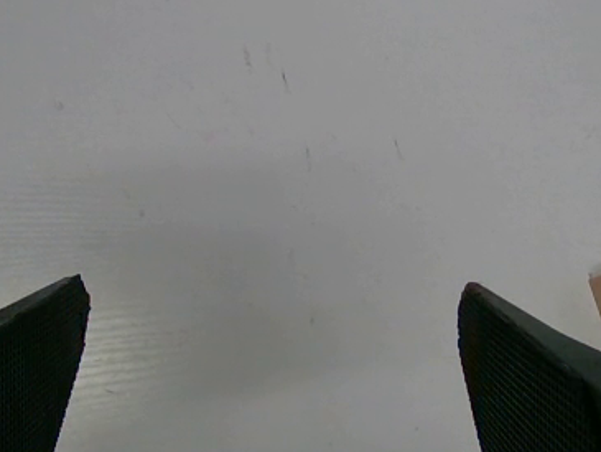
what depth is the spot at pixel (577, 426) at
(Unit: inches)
3.4 in

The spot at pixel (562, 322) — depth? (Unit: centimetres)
42.9 cm

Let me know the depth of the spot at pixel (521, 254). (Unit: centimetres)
43.7 cm

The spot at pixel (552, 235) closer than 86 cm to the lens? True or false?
True

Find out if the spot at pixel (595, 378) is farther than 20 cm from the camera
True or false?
False

